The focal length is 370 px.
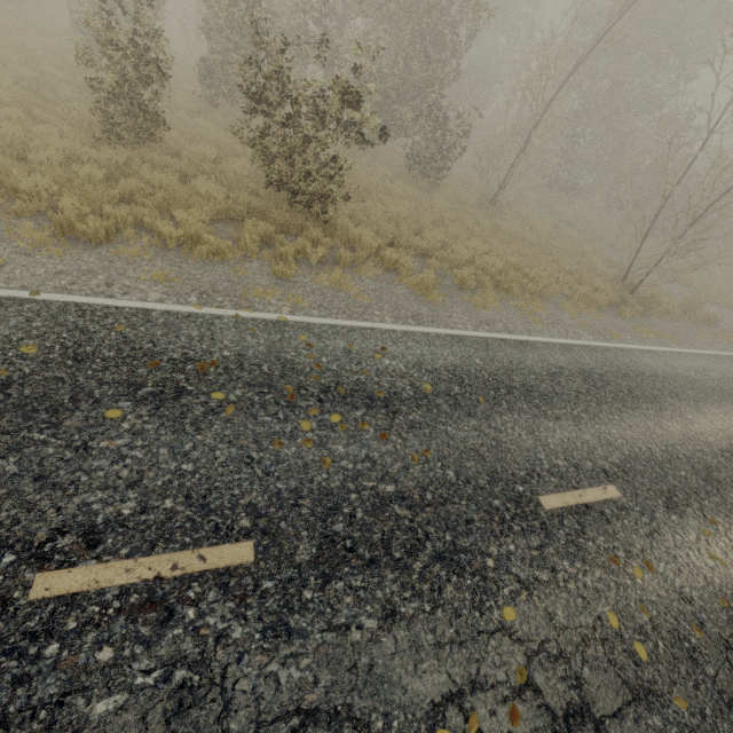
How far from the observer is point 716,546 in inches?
198

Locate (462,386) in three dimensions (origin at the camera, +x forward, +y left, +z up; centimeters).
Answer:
(595, -155, -33)

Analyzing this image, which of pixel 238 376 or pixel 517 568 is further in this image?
pixel 238 376

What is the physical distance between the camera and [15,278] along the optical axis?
16.3 ft

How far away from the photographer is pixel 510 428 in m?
5.50

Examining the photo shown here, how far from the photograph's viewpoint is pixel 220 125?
1263 cm

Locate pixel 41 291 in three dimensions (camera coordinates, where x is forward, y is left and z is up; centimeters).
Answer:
(485, 429, 99)

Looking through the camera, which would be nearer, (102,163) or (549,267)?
(102,163)

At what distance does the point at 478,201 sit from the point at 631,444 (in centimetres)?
1438

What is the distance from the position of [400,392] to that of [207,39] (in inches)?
631

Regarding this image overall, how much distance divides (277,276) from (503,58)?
3351cm

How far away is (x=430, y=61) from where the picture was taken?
1388cm

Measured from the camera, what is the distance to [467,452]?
15.9 ft

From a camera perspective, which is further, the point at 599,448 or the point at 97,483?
the point at 599,448

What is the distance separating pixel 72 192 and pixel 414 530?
24.9 ft

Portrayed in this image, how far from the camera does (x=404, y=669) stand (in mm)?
2918

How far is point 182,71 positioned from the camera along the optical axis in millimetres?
17328

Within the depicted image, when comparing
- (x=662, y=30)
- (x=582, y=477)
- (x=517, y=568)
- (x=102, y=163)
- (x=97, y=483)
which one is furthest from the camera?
(x=662, y=30)

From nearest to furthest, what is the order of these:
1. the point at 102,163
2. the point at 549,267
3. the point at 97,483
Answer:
1. the point at 97,483
2. the point at 102,163
3. the point at 549,267

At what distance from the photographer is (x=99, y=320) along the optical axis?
4.68 metres

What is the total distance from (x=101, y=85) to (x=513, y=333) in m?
11.0

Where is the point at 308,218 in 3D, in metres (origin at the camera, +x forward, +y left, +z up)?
(9.73, 1.53, 3.94)

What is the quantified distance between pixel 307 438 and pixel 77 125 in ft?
35.0
